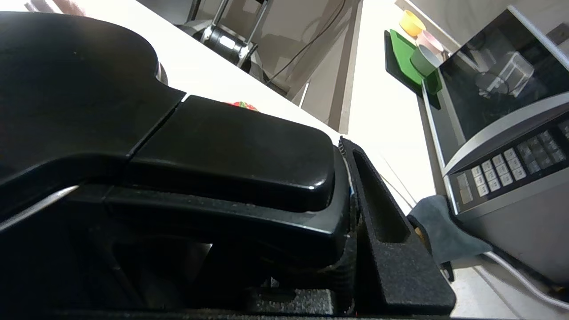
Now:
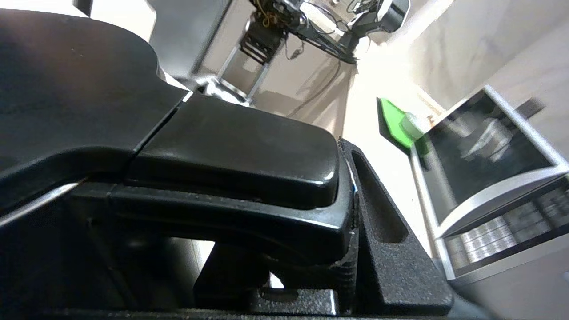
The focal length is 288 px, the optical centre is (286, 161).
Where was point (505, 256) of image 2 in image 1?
[514, 188]
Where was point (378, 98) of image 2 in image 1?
[386, 32]
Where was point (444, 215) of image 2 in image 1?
[452, 153]
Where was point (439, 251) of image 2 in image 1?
[446, 188]
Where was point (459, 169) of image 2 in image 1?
[470, 100]
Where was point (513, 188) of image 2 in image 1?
[529, 117]
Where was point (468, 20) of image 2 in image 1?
out of view
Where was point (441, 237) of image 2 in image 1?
[448, 174]
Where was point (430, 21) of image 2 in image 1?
out of view
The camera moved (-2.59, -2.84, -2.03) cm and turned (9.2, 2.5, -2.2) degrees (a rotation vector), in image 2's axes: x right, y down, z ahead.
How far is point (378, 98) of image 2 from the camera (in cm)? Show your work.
Match in image 1: (386, 32)
Lens distortion: small
Corrected for the turn = (386, 32) rotated by (-9.2, -2.5, 2.2) degrees = (371, 89)
Parallax in y = 89 - 98 = -9 px, too small to triangulate
Estimated depth ≈ 107.1 cm
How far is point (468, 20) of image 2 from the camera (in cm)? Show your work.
Match in image 1: out of view, so can't triangulate
Estimated depth ≈ 118.6 cm
